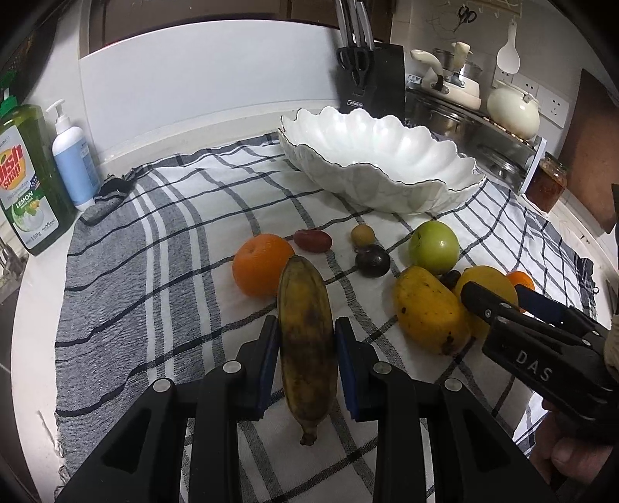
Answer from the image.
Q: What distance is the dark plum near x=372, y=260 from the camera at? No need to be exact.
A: About 19 centimeters
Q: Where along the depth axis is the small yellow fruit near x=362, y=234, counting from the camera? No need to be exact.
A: About 21 centimeters
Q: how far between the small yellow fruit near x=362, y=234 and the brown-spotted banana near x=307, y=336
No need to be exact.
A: About 13 centimeters
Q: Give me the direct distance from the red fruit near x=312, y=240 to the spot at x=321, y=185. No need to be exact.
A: About 7 centimeters
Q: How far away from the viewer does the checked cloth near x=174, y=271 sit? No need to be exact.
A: About 19 centimeters
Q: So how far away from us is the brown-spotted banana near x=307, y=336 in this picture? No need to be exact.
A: About 10 centimeters
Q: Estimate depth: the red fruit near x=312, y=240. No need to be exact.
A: About 20 centimeters
